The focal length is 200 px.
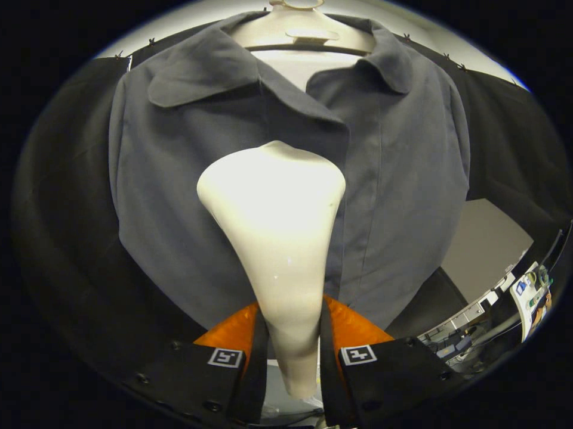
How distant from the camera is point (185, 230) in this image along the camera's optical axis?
176 mm

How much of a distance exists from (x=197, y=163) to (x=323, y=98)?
0.127m

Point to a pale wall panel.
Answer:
(488, 244)

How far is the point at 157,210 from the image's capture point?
16.6cm

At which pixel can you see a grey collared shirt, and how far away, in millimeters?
[401,196], 191 millimeters

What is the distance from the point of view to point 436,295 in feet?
0.914

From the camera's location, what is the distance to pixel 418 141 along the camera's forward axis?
6.63 inches

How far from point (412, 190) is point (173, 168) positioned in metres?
0.249

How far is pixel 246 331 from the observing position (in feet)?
0.299

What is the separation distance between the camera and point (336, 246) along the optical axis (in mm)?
195

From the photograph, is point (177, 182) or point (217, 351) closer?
point (217, 351)

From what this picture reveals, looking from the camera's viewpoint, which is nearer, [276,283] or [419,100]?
[276,283]

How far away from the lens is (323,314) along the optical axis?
0.112 m

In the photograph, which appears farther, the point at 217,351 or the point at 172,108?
the point at 172,108

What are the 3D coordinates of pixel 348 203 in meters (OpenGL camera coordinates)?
(0.060, 0.013, -0.183)

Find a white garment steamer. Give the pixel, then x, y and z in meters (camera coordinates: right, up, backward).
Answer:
(276, 238), at (-0.006, -0.015, -0.108)

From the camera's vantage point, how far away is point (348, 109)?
14.4 cm

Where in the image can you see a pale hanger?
(303, 33)

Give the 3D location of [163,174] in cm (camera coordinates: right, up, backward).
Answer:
(-11.5, 4.4, -15.3)

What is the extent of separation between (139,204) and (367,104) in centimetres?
24.9

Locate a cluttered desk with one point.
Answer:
(503, 298)

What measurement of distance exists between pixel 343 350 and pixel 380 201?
169mm
